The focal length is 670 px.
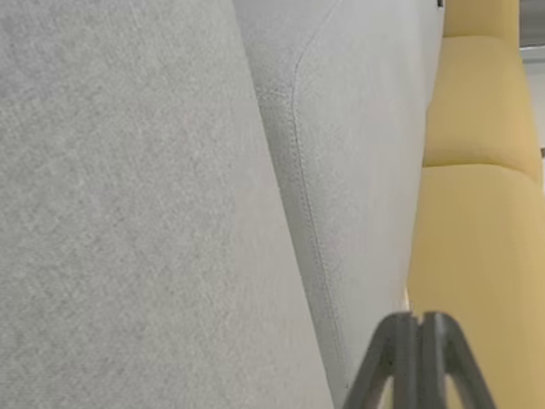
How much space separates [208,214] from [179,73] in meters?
0.060

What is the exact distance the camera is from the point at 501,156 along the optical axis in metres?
1.759

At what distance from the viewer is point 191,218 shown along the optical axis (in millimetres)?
292

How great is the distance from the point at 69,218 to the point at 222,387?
12.2cm

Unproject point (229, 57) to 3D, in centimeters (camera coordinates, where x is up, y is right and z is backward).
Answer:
(7.7, -2.1, -37.5)

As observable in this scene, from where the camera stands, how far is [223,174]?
13.04 inches

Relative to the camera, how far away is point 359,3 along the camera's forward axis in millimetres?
920

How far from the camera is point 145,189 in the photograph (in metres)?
0.257

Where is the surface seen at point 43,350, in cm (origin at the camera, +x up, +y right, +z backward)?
(-4.1, -6.2, -19.8)

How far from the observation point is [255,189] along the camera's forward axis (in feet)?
1.255

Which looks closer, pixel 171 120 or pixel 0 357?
pixel 0 357

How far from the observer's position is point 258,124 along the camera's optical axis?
0.428 metres

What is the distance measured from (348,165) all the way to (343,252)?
0.308ft

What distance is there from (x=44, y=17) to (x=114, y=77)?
0.036 meters

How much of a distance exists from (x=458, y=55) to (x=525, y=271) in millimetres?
1461

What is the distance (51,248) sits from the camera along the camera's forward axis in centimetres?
20.6

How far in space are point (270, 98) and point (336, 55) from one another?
15.8 cm

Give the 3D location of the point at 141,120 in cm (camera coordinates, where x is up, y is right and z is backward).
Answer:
(3.0, -4.6, -26.1)

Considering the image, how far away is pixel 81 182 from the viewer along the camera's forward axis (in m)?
0.223
